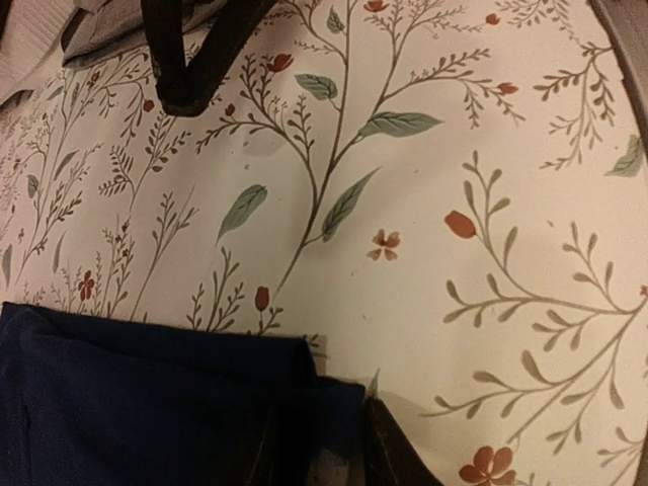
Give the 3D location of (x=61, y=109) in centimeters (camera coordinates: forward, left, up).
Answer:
(20.6, 20.5, 10.1)

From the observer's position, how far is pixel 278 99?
0.139m

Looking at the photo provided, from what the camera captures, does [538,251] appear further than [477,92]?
No

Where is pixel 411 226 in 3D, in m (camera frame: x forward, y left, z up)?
(0.109, -0.029, 0.004)

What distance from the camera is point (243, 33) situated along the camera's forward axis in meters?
0.089

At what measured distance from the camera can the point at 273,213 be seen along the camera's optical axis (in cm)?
12.4

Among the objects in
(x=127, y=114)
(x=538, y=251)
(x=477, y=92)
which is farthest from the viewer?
(x=127, y=114)

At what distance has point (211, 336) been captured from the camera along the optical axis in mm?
112

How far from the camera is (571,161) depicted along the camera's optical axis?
0.322 feet

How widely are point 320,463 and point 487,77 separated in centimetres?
14.8

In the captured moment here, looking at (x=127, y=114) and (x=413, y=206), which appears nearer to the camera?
(x=413, y=206)

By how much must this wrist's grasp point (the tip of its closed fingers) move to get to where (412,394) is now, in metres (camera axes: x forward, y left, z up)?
(0.001, -0.027, 0.005)

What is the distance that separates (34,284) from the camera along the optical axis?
0.521 feet

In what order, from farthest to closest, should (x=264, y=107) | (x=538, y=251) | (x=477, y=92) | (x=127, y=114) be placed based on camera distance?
(x=127, y=114) > (x=264, y=107) > (x=477, y=92) > (x=538, y=251)

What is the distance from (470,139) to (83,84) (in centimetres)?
26.8

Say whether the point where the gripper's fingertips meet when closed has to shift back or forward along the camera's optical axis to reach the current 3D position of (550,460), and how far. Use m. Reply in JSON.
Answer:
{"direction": "back", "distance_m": 0.019}

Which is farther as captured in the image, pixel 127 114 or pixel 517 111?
pixel 127 114

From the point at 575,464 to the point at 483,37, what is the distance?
0.545ft

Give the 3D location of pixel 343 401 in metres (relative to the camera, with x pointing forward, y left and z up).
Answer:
(0.091, -0.006, -0.046)

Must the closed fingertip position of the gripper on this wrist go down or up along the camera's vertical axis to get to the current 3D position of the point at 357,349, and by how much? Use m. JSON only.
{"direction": "up", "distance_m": 0.017}

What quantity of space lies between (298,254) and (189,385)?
0.186 feet

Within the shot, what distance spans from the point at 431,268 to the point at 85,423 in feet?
0.459

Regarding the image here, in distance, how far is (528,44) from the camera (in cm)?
11.5

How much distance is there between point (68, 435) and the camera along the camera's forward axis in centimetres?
9.9

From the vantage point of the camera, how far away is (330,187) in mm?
120

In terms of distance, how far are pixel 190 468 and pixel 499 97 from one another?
0.170 metres

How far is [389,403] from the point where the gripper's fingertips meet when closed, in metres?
0.020
